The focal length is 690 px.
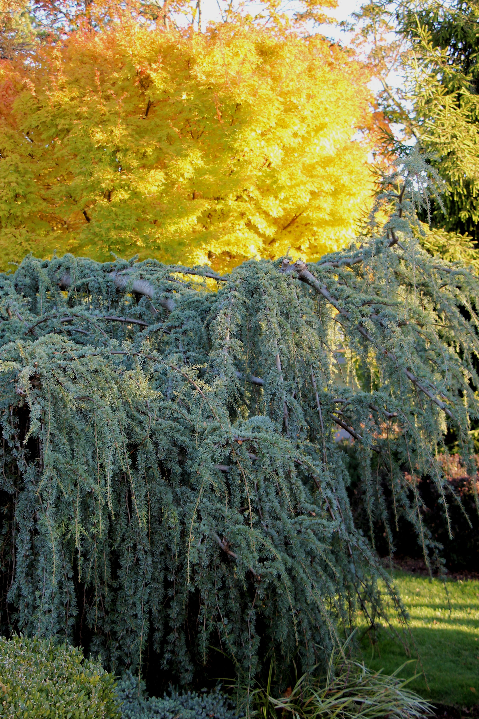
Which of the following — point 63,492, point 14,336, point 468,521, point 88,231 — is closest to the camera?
point 63,492

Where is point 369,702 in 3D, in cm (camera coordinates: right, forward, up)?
(56, 307, -148)

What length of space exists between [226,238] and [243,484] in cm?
582

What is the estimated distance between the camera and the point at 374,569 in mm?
3123

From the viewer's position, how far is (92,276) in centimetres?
382

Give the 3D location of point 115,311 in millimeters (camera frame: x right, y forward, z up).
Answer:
(-674, 3753, 260)

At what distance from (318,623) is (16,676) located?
115 centimetres

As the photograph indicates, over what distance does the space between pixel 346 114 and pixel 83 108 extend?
11.3ft

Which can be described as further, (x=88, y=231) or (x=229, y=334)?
(x=88, y=231)

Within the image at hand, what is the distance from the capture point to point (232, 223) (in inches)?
331

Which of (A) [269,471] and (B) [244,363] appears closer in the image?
(A) [269,471]

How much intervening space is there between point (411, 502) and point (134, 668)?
2.91 m

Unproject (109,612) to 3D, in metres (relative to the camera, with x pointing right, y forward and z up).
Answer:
(-0.49, 2.62, -0.95)

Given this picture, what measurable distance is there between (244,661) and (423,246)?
6760 mm

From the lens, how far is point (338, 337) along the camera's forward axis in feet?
11.4

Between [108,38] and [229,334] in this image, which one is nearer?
[229,334]

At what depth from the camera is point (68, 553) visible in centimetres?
251

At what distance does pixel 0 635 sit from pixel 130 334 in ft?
5.45

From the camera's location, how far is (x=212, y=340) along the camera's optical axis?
10.3 ft

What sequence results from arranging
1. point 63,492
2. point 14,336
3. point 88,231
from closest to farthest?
point 63,492 < point 14,336 < point 88,231

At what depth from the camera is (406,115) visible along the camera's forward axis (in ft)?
33.1

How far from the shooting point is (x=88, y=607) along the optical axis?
2.60 metres

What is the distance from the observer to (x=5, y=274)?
159 inches
